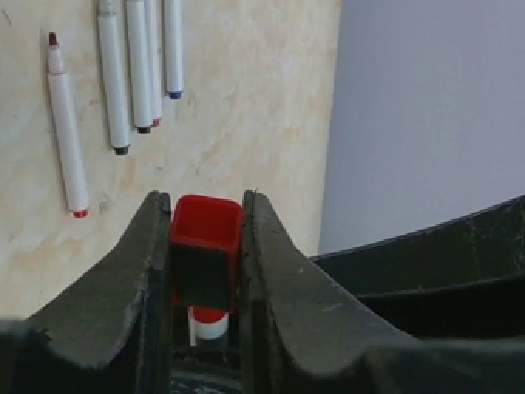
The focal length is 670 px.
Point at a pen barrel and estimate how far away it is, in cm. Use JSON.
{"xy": [107, 22], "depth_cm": 31.0}
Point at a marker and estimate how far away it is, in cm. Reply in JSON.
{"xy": [62, 91], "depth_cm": 28.6}
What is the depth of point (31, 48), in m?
0.272
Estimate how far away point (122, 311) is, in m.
0.082
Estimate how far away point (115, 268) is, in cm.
9.8
